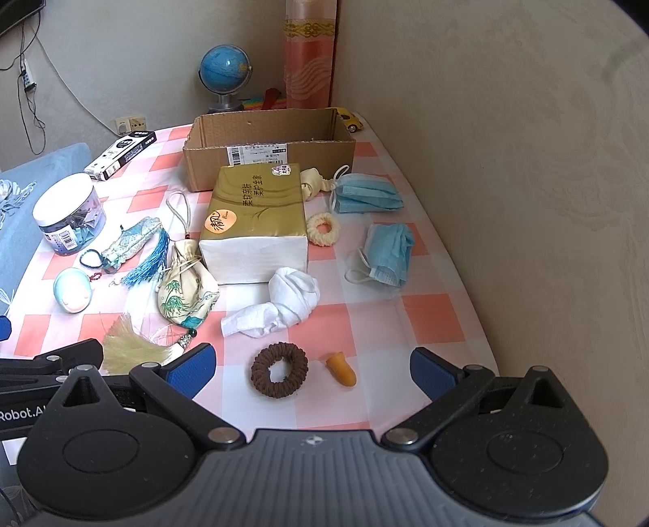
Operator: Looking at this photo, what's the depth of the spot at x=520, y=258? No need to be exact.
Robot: 23 centimeters
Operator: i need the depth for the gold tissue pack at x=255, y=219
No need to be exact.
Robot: 27 centimeters
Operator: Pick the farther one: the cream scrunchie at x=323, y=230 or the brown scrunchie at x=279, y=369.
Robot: the cream scrunchie
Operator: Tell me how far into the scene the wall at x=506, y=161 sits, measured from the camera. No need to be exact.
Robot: 23 centimeters
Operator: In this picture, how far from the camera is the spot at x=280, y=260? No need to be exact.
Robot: 28 centimeters
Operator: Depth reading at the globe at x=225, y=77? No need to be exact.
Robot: 96 centimeters
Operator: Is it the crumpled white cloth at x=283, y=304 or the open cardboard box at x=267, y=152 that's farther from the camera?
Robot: the open cardboard box
